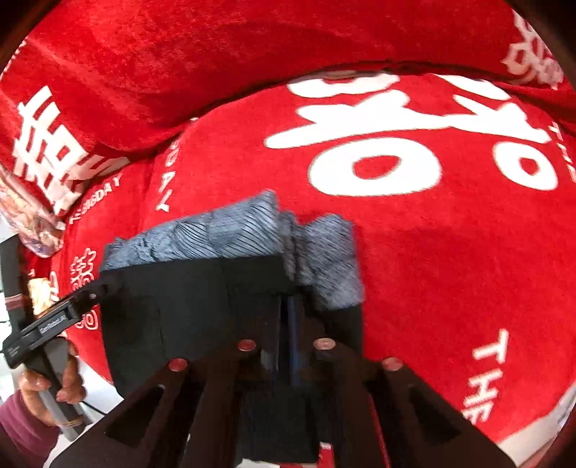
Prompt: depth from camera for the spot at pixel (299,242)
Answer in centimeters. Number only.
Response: 14.2

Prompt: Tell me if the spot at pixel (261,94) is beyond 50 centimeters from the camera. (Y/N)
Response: N

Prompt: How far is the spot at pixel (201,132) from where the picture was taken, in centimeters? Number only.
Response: 26.4

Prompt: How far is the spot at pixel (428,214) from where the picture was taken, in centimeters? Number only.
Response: 15.4

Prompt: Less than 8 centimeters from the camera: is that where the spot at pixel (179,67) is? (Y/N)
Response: N

